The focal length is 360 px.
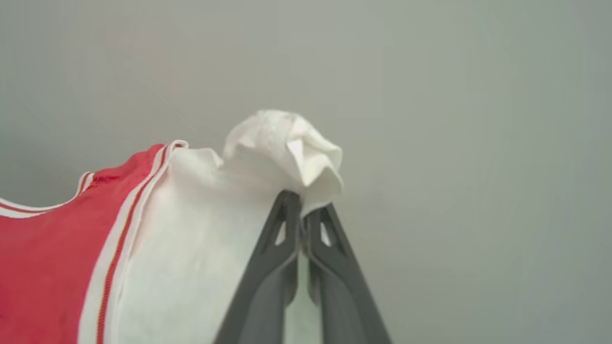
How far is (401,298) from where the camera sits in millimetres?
423

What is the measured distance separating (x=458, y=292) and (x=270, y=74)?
316 mm

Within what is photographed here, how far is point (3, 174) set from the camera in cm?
38.4

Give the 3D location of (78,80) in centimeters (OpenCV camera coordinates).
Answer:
(-20.1, -8.1, 30.1)

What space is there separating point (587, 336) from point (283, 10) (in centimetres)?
50.3

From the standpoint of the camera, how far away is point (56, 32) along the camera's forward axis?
0.917ft

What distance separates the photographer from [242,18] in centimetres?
26.4

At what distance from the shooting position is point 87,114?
0.32 metres

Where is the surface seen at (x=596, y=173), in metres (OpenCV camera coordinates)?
(0.250, 0.001, 0.313)

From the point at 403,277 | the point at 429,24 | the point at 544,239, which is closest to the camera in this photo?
the point at 429,24

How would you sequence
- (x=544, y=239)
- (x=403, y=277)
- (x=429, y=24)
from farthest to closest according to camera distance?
(x=403, y=277) → (x=544, y=239) → (x=429, y=24)

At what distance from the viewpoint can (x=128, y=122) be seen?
0.32 metres

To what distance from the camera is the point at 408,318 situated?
440 mm

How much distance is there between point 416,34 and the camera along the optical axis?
0.862 ft

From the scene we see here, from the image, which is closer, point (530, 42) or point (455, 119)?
point (530, 42)

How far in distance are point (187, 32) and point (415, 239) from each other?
11.33 inches

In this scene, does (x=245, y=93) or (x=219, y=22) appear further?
(x=245, y=93)

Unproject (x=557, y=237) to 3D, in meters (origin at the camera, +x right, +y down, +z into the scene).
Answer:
(0.244, 0.064, 0.354)

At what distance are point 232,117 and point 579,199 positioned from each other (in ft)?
1.05

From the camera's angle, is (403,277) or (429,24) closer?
(429,24)

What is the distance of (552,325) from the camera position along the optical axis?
0.42 meters

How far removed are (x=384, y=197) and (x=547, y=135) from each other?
0.467ft

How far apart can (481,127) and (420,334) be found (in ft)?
0.94
